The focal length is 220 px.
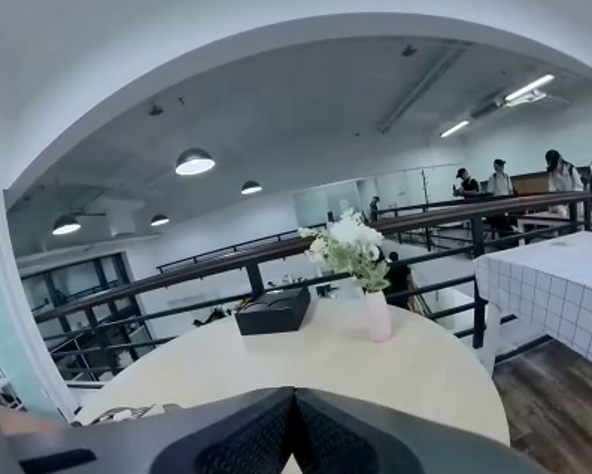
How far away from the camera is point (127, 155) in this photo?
11.314 feet

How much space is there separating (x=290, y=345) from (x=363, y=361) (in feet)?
0.699

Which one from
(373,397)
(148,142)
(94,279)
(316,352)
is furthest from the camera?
(94,279)

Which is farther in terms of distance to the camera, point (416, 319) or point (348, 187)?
point (348, 187)

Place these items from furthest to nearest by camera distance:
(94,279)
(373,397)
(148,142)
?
(94,279)
(148,142)
(373,397)

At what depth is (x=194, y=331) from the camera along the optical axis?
774 millimetres

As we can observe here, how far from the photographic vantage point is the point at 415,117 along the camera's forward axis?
4671 millimetres

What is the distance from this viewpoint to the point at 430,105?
13.495 ft

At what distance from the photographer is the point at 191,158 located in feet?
7.709

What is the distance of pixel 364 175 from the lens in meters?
5.468

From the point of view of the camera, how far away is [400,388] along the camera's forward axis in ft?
1.034

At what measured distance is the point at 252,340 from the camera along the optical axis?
617 millimetres

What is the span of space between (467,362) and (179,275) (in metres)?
1.244

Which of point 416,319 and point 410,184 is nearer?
point 416,319

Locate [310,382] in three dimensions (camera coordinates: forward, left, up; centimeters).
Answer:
(38.9, -3.0, -28.9)

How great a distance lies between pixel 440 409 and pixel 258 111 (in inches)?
170.27

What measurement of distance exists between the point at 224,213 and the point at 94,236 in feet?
9.745

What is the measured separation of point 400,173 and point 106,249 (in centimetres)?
723.0

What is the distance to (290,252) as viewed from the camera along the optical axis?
109.0 centimetres

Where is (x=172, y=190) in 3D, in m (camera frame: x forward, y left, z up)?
(5.280, 3.041, 1.247)

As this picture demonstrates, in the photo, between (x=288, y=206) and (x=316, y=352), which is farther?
(x=288, y=206)

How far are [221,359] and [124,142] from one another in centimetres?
405.8

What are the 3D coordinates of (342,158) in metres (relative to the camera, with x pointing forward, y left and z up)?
(5.414, -1.100, 1.912)
